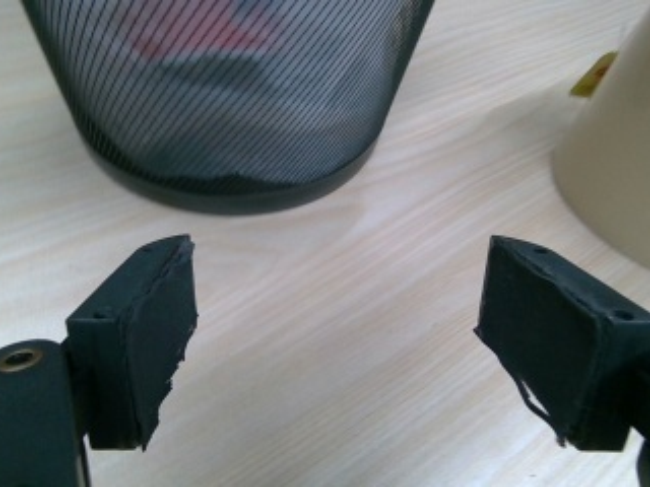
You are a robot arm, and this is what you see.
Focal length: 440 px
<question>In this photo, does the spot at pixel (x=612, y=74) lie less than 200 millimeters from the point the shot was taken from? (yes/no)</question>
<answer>No</answer>
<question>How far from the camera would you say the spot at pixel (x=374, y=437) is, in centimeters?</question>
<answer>About 17.2 centimeters from the camera.</answer>
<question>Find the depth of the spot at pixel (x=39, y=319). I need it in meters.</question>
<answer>It's 0.178 meters away.</answer>
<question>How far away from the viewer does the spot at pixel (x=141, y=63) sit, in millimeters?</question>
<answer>The depth is 171 millimeters.</answer>
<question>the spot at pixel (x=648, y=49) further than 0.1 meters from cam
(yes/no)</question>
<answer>Yes</answer>
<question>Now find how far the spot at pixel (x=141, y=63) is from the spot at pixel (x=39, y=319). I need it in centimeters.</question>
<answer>Roughly 11.4 centimeters in a straight line.</answer>
